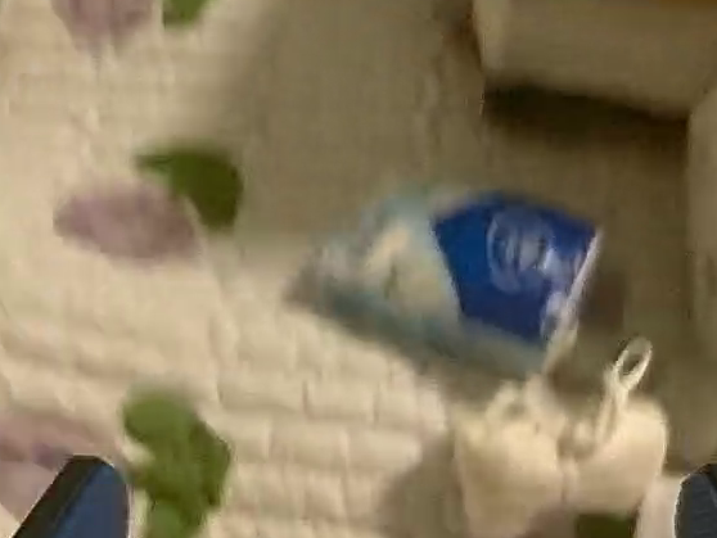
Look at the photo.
The estimated depth of the blue-and-white pack from the camera is 22.1cm.
In the real world, the longest dimension of the blue-and-white pack is about 7.4cm.
Measured across, the blue-and-white pack comes to 5.0cm.
